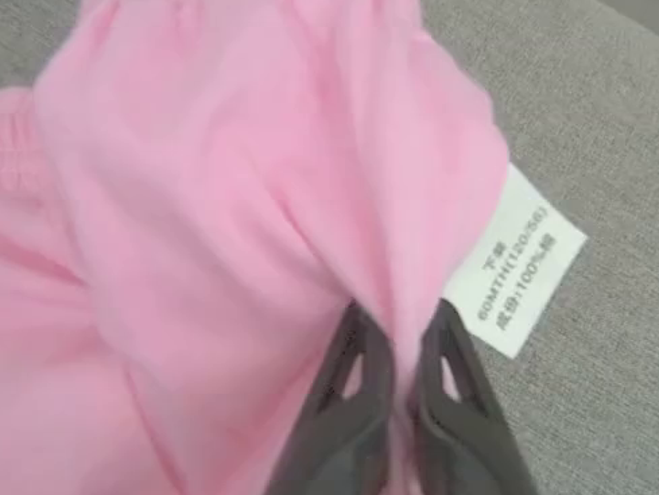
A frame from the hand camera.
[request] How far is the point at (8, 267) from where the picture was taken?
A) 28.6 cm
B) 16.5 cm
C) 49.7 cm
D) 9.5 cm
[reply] B
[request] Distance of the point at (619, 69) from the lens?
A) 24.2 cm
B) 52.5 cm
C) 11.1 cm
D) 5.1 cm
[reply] A
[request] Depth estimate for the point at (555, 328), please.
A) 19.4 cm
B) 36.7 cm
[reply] A
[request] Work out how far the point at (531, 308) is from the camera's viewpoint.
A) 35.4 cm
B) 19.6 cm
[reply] B
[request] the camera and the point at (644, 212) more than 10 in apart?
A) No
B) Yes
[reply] A
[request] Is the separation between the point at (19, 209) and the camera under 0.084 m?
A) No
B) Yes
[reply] A
